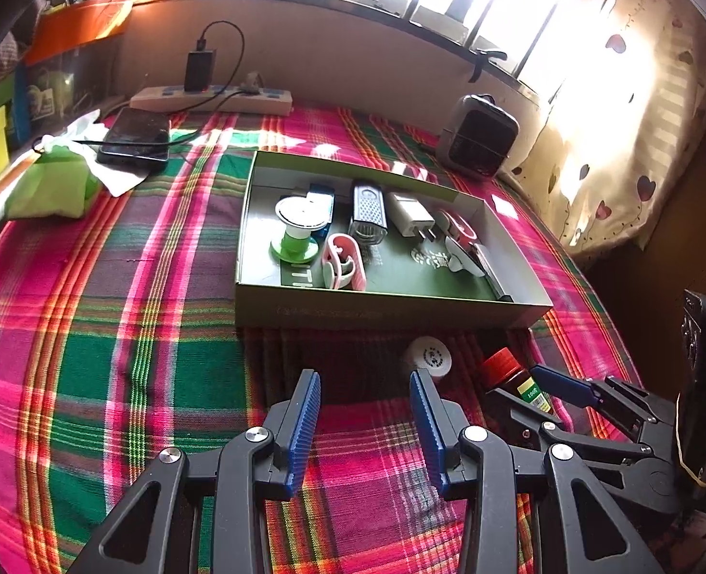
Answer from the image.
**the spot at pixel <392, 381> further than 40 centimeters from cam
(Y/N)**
N.

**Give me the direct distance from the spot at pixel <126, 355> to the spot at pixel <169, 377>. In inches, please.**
1.2 inches.

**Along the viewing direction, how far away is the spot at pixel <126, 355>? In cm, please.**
11.9 centimeters.

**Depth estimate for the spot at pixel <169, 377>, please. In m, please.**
0.123 meters.

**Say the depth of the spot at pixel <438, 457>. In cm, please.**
7.0 centimeters.

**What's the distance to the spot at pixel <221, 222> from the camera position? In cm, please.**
20.2 centimeters.

